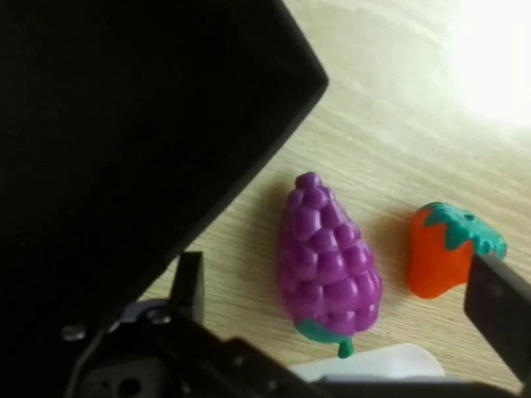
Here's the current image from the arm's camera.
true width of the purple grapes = 4.4cm.
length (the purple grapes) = 6.5cm.
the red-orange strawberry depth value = 23.7cm.
